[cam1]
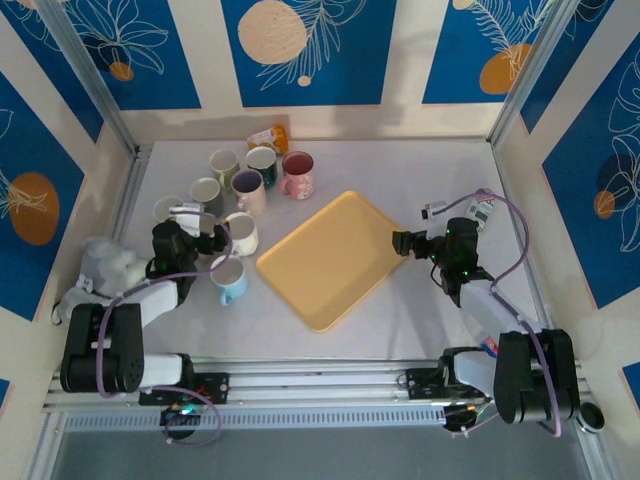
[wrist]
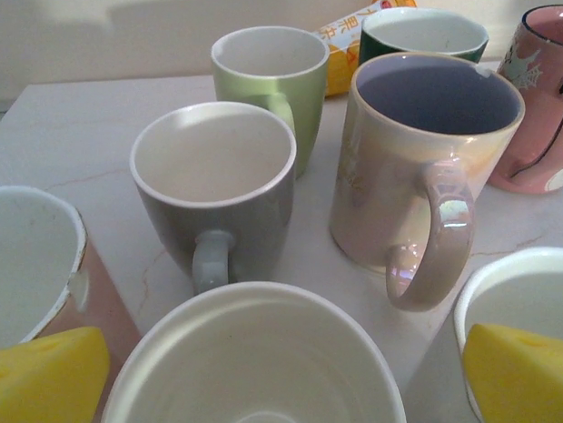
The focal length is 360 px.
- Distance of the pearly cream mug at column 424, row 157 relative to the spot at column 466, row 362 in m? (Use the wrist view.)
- 0.097 m
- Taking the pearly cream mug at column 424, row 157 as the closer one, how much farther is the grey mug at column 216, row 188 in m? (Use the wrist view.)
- 0.051 m
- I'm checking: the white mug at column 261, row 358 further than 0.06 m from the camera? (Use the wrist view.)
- yes
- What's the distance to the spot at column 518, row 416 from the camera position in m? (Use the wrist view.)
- 0.074 m
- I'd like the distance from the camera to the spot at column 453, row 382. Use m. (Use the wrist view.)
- 0.101 m
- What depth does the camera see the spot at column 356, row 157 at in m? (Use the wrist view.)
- 0.192 m
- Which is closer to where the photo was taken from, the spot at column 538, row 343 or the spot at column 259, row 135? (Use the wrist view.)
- the spot at column 538, row 343
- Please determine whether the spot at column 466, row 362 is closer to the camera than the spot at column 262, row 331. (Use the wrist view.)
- yes
